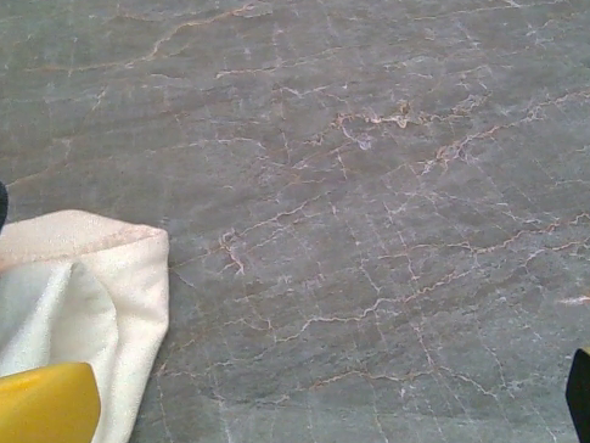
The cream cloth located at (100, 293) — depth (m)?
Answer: 0.173
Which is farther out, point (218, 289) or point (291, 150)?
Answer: point (291, 150)
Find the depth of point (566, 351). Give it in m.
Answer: 0.167
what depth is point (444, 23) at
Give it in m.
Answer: 0.288
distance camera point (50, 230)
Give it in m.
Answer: 0.206
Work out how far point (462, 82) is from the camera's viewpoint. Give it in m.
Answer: 0.254
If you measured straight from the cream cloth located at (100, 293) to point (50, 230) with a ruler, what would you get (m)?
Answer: 0.052
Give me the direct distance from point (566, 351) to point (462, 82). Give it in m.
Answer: 0.151
